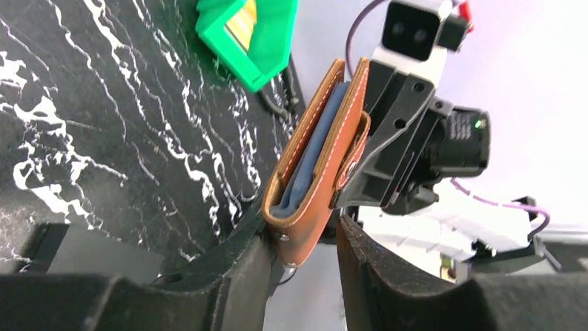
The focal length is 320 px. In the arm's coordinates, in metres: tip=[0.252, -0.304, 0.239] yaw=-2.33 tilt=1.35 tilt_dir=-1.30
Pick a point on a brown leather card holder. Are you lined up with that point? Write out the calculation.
Brown leather card holder: at (299, 226)
Where the gripper would land if lowered vertically: (29, 218)
Offset right in the picture ≈ -0.029 m (measured parallel to the ground, though from here the point appears right of the landing spot)
Offset up in the picture ≈ -0.003 m
Picture right, in the arm's axes = (cos(yaw), sin(yaw)) = (cos(-2.33), sin(-2.33)) = (-0.688, -0.725)
Picture up, in the arm's axes = (-sin(yaw), cos(yaw)) = (0.725, -0.688)
Move = offset right × picture right + offset up × picture up = -0.029 × (-0.688, -0.725) + (-0.003) × (0.725, -0.688) = (0.018, 0.023) m
Goal = tip + move = (0.252, -0.304) + (0.018, 0.023) = (0.270, -0.281) m
Length of the move = √(0.018² + 0.023²) = 0.029 m
Lined up (within 0.02 m)? 0.029 ≥ 0.02, so no
